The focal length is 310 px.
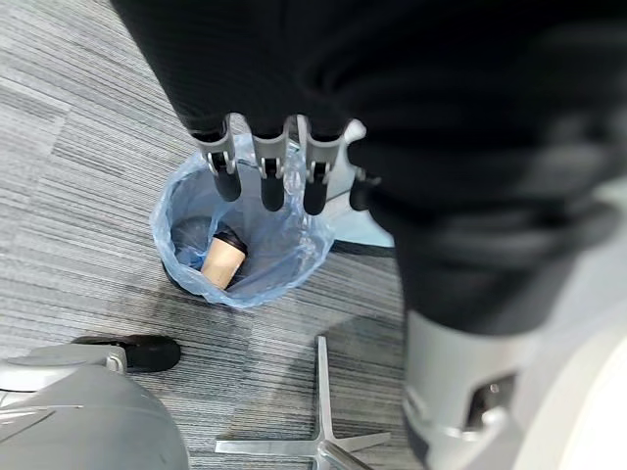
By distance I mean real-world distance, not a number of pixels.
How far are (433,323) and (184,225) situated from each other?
0.587 m

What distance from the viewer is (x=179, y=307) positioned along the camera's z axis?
58.4 centimetres

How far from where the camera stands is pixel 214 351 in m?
0.604

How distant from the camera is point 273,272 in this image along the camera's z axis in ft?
1.783

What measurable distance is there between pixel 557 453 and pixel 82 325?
628mm

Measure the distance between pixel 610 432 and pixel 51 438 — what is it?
0.978 feet

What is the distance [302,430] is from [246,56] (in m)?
0.743

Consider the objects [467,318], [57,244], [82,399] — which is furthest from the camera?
[57,244]

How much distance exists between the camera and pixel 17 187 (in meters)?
0.486

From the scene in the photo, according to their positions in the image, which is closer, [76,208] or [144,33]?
[144,33]

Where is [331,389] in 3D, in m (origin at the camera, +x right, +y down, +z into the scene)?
(0.027, 0.319, 0.714)

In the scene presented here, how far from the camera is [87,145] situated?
1.753 feet

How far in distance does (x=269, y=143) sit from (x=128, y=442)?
0.197 meters

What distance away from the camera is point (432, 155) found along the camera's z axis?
5.3cm

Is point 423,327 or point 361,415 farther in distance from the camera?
point 361,415

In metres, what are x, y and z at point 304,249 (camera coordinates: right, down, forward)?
(-0.026, -0.006, 0.502)

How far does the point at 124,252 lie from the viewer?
0.548 metres

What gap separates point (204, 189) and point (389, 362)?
2.039 feet

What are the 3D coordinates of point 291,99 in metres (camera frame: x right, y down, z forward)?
(-0.007, -0.041, 0.081)

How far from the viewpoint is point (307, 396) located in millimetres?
684

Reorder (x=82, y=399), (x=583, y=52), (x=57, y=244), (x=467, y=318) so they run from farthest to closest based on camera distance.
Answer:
1. (x=57, y=244)
2. (x=82, y=399)
3. (x=467, y=318)
4. (x=583, y=52)

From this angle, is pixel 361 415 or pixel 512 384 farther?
pixel 361 415

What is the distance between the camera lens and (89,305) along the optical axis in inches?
20.43
